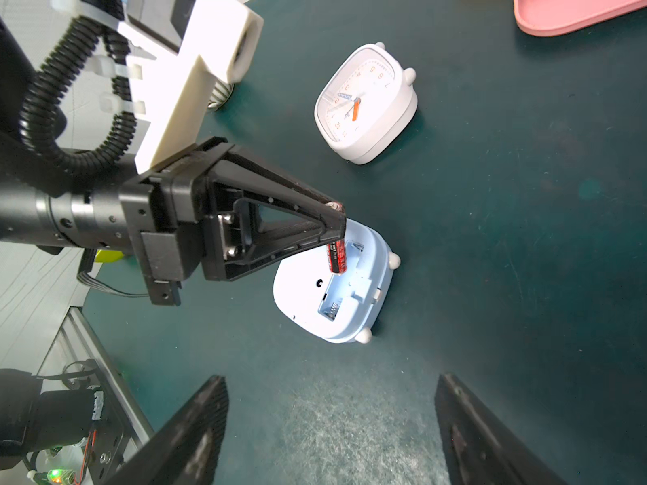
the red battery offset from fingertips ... right by 0 inches, up by 0 inches, forward by 4 inches
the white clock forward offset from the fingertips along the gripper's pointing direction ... 9 inches
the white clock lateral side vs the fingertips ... right
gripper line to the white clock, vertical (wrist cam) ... up by 3 inches
